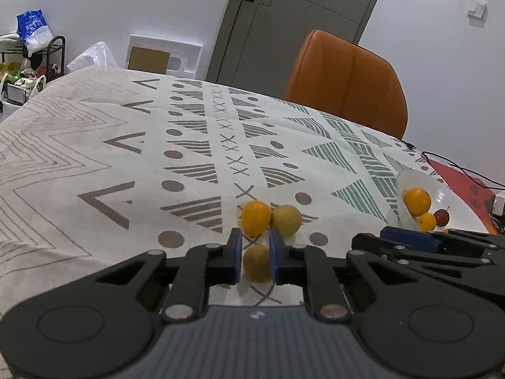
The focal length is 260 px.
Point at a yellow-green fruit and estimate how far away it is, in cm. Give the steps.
Position in the image: (286, 219)
Edge pixels: (274, 209), (297, 229)
Apparent size = √((297 − 274)² + (229 − 209)²) = 30 px
True size ≈ 2.5 cm
Depth = focal length × true size / apparent size = 260 × 2.5 / 30 = 21.7 cm
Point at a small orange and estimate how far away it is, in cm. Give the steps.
Position in the image: (254, 220)
Edge pixels: (249, 236), (260, 201)
Apparent size = √((260 − 249)² + (236 − 201)²) = 37 px
True size ≈ 2.9 cm
Depth = focal length × true size / apparent size = 260 × 2.9 / 37 = 20.4 cm
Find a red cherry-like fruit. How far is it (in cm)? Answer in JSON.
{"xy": [441, 215], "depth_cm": 29.8}
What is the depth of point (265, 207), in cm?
20.6
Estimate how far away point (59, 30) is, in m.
1.146
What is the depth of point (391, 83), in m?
0.770
